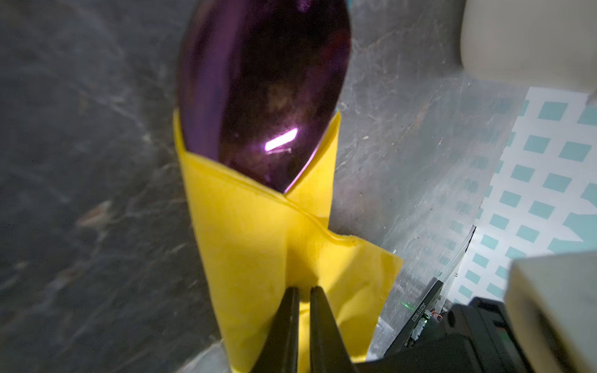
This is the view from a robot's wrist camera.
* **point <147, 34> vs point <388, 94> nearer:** point <147, 34>
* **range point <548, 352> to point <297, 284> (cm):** 7.5
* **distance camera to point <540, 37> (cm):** 9.2
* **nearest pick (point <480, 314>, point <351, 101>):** point <351, 101>
